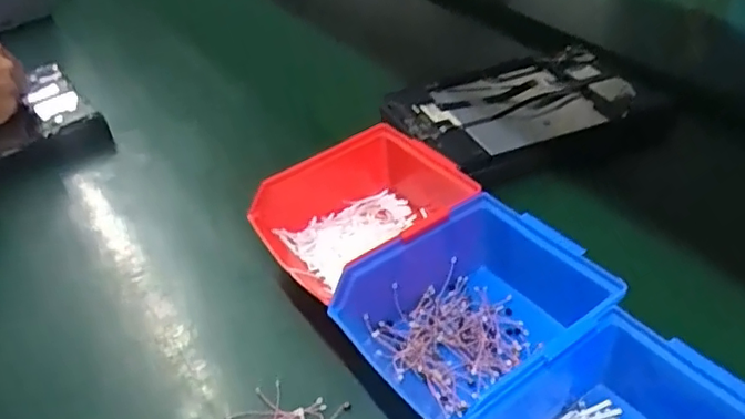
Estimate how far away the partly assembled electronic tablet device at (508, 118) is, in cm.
63.1
